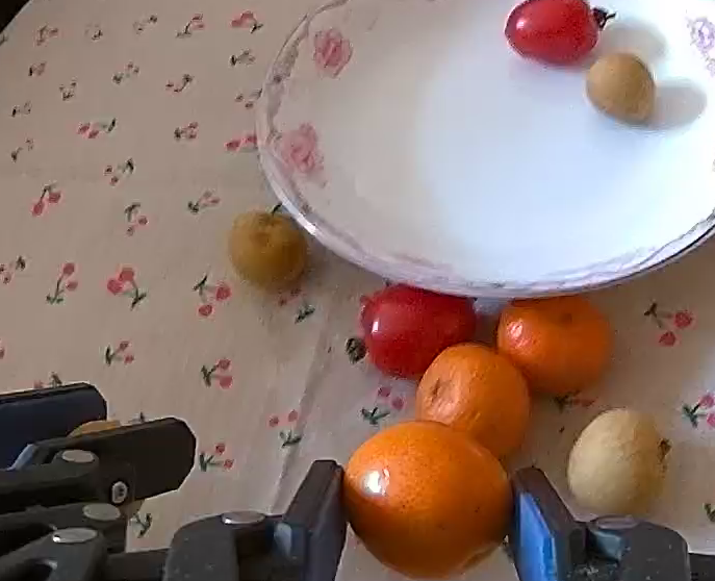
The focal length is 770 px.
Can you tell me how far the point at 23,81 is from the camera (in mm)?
370

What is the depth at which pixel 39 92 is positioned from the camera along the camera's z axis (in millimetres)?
362

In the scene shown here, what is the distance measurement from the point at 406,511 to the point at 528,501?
0.021 metres

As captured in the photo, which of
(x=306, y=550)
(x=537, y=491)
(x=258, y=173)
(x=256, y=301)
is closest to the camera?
(x=306, y=550)

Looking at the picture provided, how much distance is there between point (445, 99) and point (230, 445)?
154 millimetres

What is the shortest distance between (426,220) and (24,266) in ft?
0.549

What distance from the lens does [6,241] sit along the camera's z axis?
0.311 metres

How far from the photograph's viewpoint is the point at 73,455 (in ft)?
0.513

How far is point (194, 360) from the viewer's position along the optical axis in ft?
0.868

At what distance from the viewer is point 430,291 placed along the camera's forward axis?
0.231m

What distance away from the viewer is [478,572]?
0.209 meters

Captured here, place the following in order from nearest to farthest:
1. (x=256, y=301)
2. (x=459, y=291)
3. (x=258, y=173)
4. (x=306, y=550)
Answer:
(x=306, y=550)
(x=459, y=291)
(x=256, y=301)
(x=258, y=173)

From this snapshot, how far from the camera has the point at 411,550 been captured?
12.9cm

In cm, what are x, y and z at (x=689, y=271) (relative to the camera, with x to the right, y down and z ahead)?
(10.9, -0.7, 23.9)

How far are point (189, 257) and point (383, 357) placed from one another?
0.096 meters

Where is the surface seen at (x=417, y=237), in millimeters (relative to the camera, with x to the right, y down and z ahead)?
(20, -18, 260)

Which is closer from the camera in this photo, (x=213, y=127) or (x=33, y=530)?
(x=33, y=530)

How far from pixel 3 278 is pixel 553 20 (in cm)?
24.4

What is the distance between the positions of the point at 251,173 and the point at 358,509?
0.194 m

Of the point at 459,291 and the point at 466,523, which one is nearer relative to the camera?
the point at 466,523

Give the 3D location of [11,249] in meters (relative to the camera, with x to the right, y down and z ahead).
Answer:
(-0.148, -0.018, 0.308)

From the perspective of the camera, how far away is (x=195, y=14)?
37.3cm
